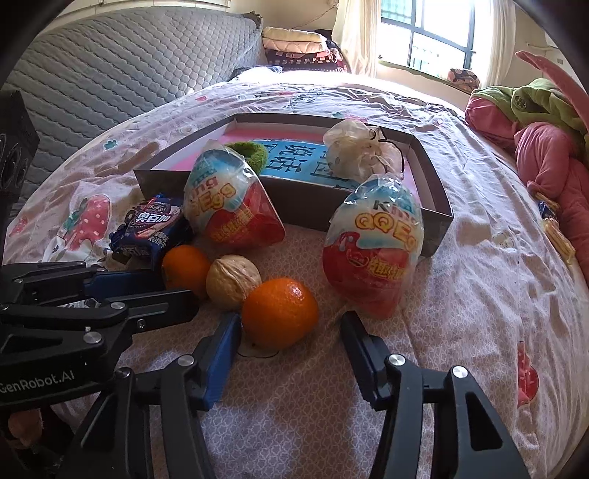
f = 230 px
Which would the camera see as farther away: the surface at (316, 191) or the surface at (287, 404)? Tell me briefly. The surface at (316, 191), it's more distant.
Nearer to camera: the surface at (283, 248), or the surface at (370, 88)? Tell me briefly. The surface at (283, 248).
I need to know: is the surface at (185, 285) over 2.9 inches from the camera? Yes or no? yes
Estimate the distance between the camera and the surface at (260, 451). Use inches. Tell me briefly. The depth is 3.0 inches.
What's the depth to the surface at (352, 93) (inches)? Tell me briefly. It's roughly 22.0 inches from the lens.
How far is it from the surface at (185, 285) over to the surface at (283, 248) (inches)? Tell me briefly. My estimate is 2.7 inches.
